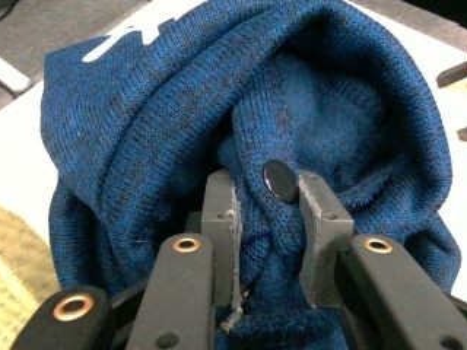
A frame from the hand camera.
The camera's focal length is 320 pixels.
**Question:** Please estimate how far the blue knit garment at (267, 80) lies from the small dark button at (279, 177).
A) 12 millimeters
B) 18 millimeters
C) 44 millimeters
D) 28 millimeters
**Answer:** D

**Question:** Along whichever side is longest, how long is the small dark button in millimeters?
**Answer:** 13 millimeters

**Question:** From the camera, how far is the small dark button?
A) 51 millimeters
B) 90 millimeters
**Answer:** B

